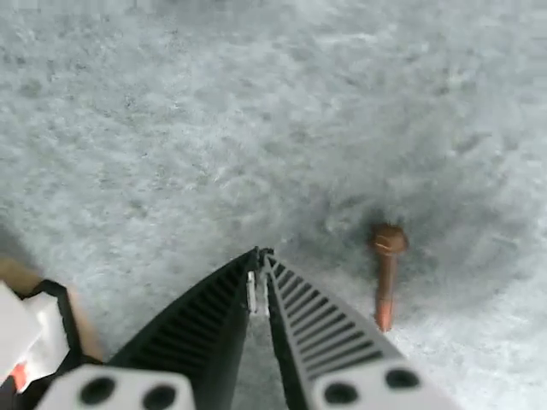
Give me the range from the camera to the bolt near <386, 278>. 22.3 cm.
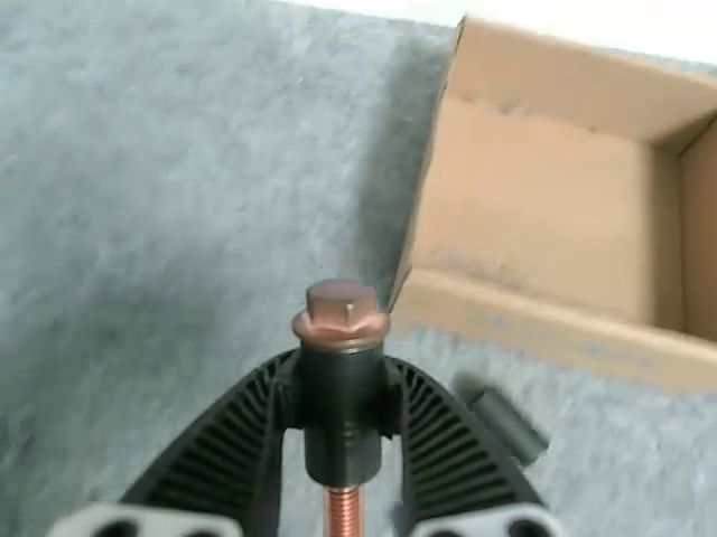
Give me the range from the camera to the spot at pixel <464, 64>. 29.0 cm.
